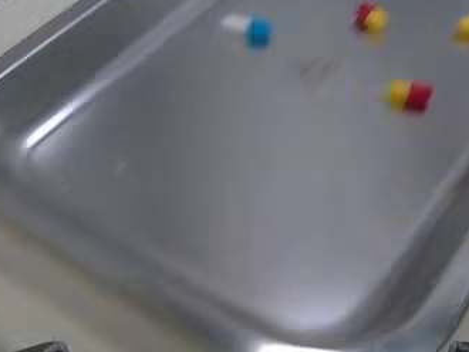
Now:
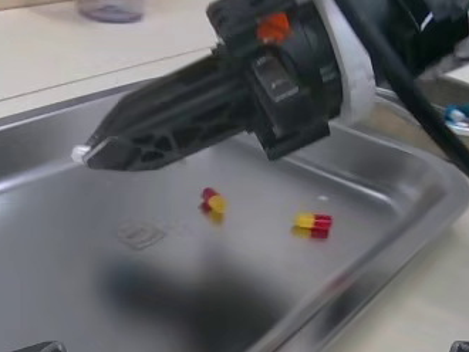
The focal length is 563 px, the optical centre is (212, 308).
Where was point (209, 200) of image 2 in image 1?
[367, 17]
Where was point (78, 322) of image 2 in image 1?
[291, 168]
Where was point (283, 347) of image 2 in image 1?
out of view
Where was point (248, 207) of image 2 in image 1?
[405, 19]
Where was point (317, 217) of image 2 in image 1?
out of view
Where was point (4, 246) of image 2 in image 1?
[190, 101]
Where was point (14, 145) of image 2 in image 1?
out of view
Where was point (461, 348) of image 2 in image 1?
on the gripper
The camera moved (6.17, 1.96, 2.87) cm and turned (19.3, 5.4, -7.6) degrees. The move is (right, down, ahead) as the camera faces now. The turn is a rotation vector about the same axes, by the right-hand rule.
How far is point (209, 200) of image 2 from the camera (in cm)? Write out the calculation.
Same point in image 1: (367, 17)
Lens distortion: too large to triangulate
Depth by eye ≈ 28.1 cm
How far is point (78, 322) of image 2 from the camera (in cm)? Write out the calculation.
Same point in image 1: (291, 168)
Lens distortion: small
Without the rotation = (291, 168) rotated by (-19.3, -5.4, 7.6) degrees = (241, 368)
Parallax in x = 241 - 78 = 163 px
Pixels from centre = 241 - 212 = 29 px
Depth = (focal length × move right - pixels from centre × move ahead) / parallax = (563 × 6.17 - 29 × 2.87) / 163 = (3473.71 - 83.23) / 163 = 3390.48 / 163 = 20.8 cm
